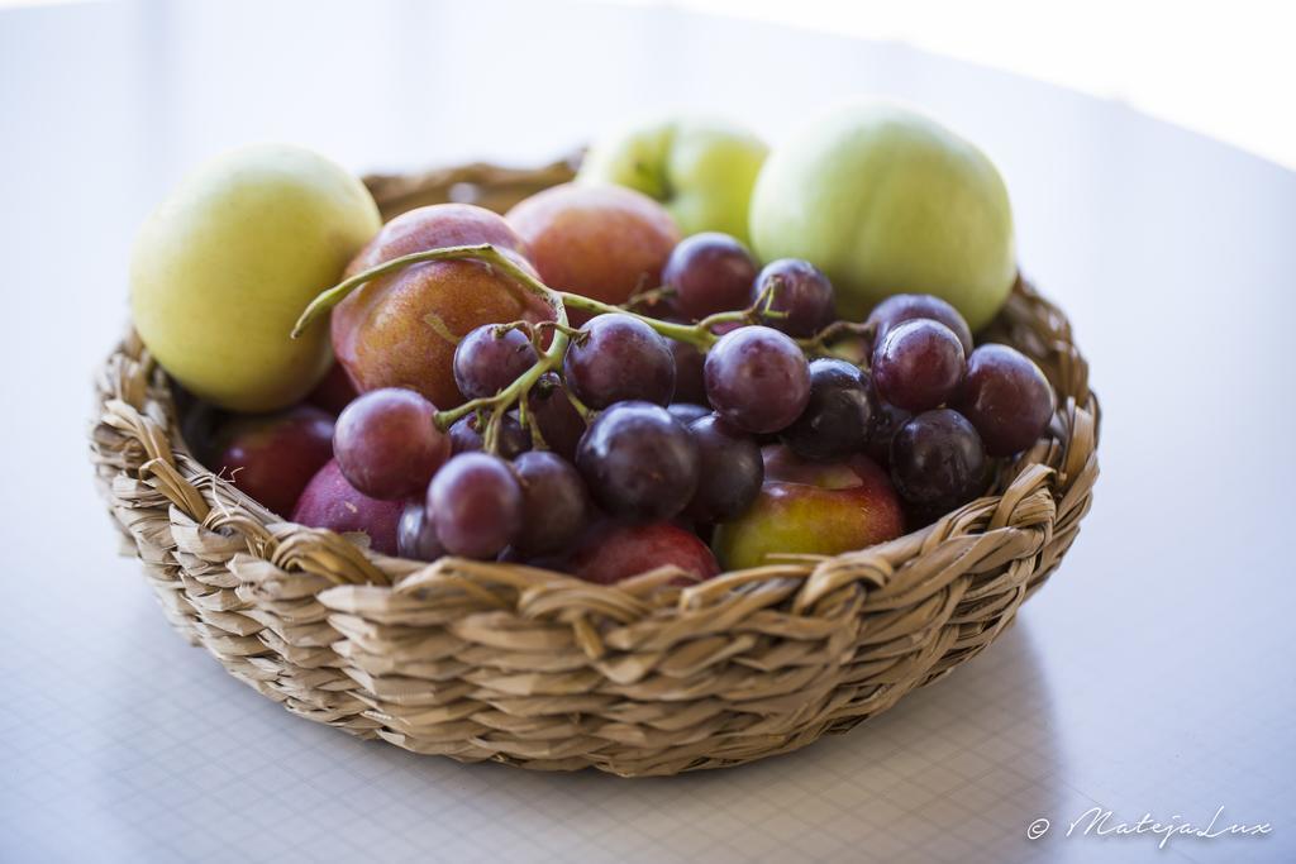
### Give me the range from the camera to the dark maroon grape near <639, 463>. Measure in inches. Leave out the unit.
17.8

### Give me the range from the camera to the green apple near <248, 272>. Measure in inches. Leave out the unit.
21.5

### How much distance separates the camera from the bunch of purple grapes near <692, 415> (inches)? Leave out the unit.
19.6

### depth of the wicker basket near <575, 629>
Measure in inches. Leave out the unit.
16.9

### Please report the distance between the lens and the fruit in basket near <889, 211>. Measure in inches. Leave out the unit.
23.0

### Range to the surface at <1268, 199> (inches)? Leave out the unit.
29.5

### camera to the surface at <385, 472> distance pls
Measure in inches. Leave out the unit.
17.8

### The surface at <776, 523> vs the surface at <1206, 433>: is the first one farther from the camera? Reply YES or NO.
NO

